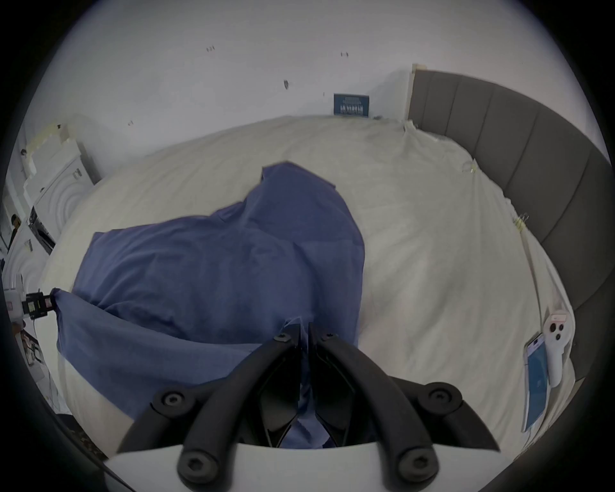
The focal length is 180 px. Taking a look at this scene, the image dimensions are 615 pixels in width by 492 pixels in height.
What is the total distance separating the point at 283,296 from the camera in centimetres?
16.8

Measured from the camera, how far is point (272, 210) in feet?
0.73

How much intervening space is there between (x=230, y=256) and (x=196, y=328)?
9.0 centimetres

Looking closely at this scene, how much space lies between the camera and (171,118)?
64.1 cm

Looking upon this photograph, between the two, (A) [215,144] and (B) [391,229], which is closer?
(B) [391,229]

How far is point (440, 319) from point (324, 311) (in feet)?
0.40

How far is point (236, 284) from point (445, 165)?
49.6 cm

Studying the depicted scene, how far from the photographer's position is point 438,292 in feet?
0.53

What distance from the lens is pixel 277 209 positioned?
22.4 cm

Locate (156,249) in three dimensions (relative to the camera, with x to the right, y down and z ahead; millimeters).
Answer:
(-232, 4, 215)

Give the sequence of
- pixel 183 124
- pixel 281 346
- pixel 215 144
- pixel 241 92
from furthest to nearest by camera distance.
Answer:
1. pixel 183 124
2. pixel 241 92
3. pixel 215 144
4. pixel 281 346

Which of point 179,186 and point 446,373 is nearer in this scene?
point 446,373

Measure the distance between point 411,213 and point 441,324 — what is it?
0.523 feet

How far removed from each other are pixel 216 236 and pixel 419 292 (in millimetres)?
255

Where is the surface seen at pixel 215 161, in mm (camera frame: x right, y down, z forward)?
(-240, -220, 401)

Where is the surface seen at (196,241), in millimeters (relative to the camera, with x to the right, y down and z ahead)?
(-152, -7, 219)

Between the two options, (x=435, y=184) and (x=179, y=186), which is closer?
(x=435, y=184)

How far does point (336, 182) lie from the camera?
294 millimetres

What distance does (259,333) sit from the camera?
15.2cm

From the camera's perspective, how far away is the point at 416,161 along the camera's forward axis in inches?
13.40

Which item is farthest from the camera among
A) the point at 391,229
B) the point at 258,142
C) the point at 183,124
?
the point at 183,124

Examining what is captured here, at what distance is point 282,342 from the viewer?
3.23 inches

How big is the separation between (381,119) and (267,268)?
873 mm
